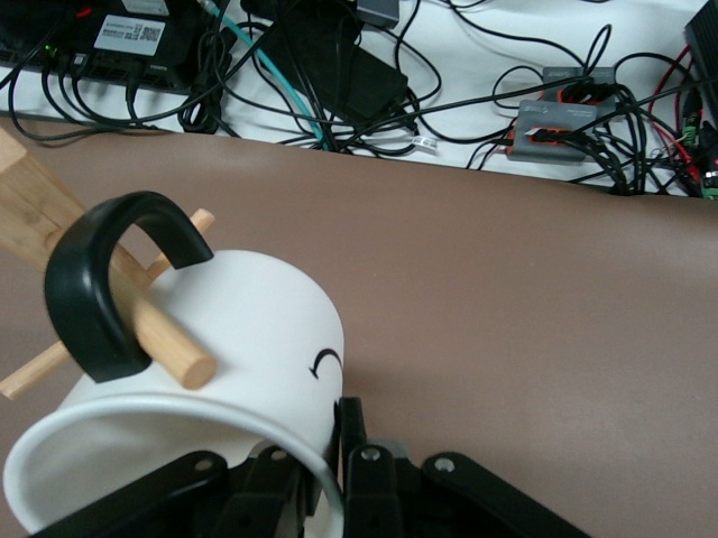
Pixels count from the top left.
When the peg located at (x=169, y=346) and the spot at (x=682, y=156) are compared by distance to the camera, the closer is the peg located at (x=169, y=346).
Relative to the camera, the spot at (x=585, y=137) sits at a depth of 47.9 cm.
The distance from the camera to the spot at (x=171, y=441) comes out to 17.5 cm.
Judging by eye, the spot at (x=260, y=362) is 13.4 cm from the camera.
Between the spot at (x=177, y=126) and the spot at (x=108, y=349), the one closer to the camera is the spot at (x=108, y=349).
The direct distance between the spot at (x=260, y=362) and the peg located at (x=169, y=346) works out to 2.7 cm.
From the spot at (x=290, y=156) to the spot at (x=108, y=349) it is 43.2 cm.
